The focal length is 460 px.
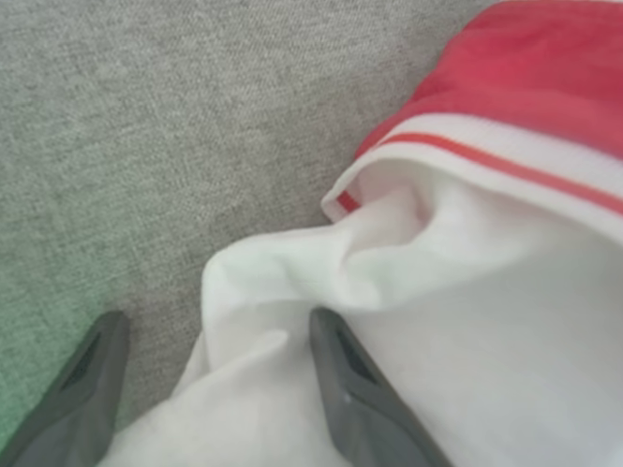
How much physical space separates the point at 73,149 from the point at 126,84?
0.02m

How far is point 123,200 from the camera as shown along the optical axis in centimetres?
10.3

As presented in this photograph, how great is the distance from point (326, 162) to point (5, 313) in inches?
3.50

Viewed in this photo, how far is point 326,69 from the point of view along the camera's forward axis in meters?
0.14

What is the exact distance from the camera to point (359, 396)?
77 mm

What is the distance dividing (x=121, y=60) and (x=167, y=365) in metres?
0.07

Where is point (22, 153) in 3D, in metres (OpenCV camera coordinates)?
(-0.065, -0.018, 0.094)

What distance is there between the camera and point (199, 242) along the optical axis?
0.360 feet

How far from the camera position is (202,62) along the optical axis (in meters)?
0.12

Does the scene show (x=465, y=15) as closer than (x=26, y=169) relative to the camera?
No

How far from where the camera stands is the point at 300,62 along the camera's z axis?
0.435ft

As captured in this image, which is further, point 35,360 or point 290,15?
point 290,15

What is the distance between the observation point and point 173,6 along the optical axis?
117 millimetres

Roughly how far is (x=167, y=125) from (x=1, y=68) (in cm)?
4.0

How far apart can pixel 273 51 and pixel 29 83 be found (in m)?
0.06

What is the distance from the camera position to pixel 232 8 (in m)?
0.12

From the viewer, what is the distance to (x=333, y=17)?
0.462 feet

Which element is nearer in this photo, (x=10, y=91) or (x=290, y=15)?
(x=10, y=91)

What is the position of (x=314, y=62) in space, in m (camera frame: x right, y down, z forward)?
(0.000, -0.049, 0.135)

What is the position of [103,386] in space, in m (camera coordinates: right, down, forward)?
(-0.036, 0.027, 0.074)
